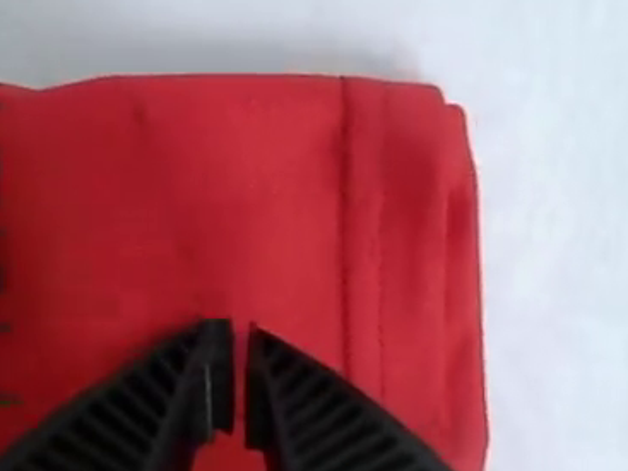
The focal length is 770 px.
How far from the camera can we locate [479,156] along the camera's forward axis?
0.496 ft

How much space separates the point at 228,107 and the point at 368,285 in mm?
40

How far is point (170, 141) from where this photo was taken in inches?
5.04

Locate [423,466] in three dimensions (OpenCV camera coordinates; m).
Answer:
(0.014, 0.029, 0.097)

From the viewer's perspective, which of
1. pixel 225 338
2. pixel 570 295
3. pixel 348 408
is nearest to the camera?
pixel 348 408

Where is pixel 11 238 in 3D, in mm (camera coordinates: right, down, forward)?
(-51, 1, 127)

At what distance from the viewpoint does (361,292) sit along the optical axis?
0.139 m

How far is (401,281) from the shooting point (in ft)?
0.459

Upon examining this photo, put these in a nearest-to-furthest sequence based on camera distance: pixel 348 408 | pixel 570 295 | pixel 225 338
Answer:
1. pixel 348 408
2. pixel 225 338
3. pixel 570 295

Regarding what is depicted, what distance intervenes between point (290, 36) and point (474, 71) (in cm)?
3.5

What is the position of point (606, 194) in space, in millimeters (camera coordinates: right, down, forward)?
(57, -8, 154)

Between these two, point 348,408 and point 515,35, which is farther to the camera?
point 515,35

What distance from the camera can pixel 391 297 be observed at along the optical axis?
0.140 m

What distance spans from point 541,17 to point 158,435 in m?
0.099

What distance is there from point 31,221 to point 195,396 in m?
0.040

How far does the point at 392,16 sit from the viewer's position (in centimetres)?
14.1

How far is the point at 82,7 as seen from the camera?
0.140m

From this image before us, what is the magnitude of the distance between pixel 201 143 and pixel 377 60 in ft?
0.125

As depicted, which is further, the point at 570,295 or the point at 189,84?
the point at 570,295

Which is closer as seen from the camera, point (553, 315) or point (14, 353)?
point (14, 353)

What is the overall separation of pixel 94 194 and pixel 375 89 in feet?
0.169

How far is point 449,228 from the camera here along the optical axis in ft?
0.469

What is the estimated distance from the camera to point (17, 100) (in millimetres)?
125
